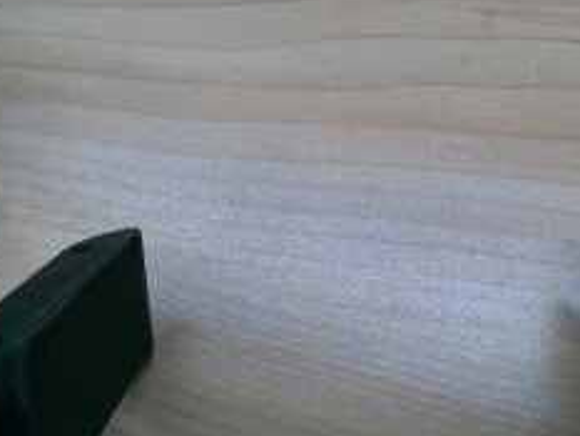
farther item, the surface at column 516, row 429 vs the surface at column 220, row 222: surface at column 220, row 222
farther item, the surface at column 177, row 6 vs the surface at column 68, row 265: surface at column 177, row 6
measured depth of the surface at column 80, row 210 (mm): 118
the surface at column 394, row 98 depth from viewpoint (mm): 127
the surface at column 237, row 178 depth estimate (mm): 119
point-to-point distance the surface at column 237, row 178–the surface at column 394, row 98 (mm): 42
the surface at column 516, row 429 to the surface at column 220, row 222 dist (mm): 69
